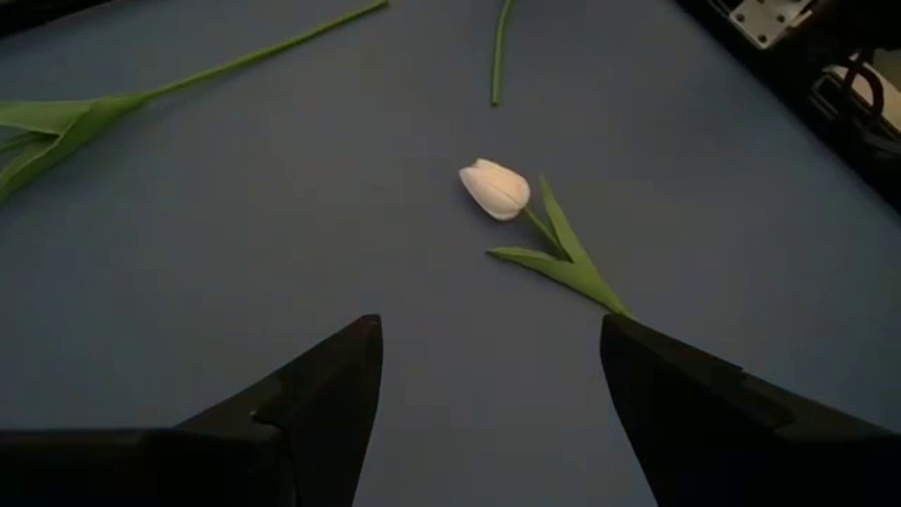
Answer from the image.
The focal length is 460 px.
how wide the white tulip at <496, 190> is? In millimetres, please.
32 millimetres
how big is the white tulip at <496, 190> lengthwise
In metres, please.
0.047 metres
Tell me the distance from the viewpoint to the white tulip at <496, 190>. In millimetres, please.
301 millimetres
